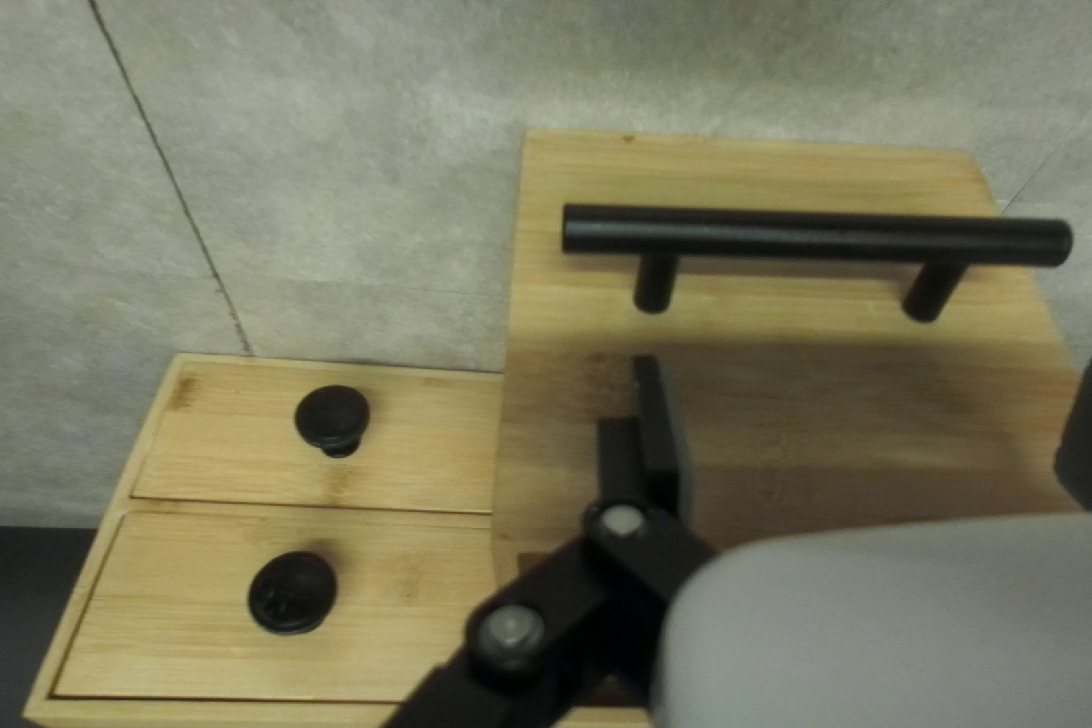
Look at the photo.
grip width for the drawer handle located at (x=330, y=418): 3.2 cm
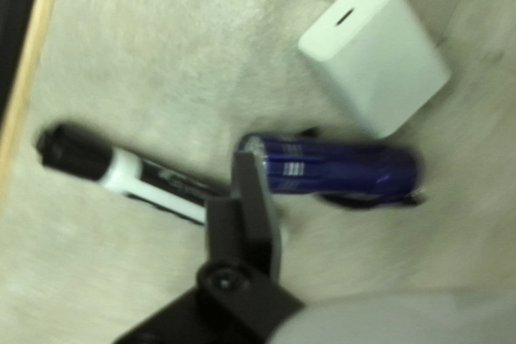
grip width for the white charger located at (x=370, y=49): 4.1 cm
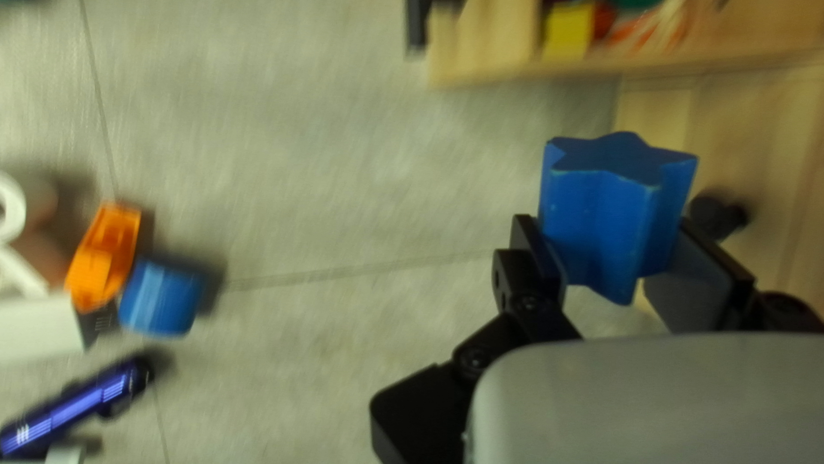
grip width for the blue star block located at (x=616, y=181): 4.3 cm
